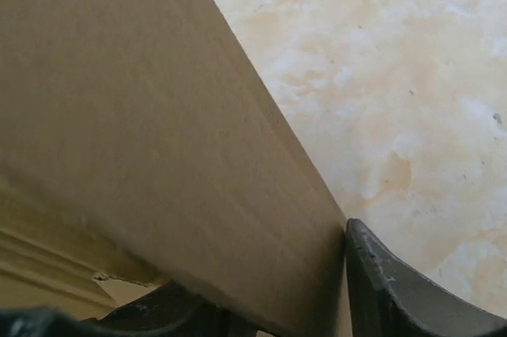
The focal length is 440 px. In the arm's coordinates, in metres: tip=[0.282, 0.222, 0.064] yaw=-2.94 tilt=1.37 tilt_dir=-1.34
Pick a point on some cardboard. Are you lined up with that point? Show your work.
Cardboard: pixel (77, 89)
Where the gripper would land if lowered vertically: (304, 228)
Offset right in the picture ≈ -0.011 m
Offset up in the picture ≈ -0.017 m, ignoring height (the point only appears above the landing spot because of the viewpoint)
Picture right, in the arm's axes = (cos(yaw), sin(yaw)) = (cos(-2.94), sin(-2.94)) = (-0.980, -0.200)
Picture up, in the arm's axes = (-sin(yaw), cos(yaw)) = (0.200, -0.980)
Move = offset right * picture right + offset up * picture up = -0.011 * (-0.980, -0.200) + (-0.017) * (0.200, -0.980) = (0.007, 0.019) m
Goal = tip + move = (0.282, 0.222) + (0.007, 0.019) = (0.289, 0.241) m
Length of the move = sqrt(0.007^2 + 0.019^2) = 0.02025 m
Lined up (within 0.02 m)? 0.02025 >= 0.02, so no
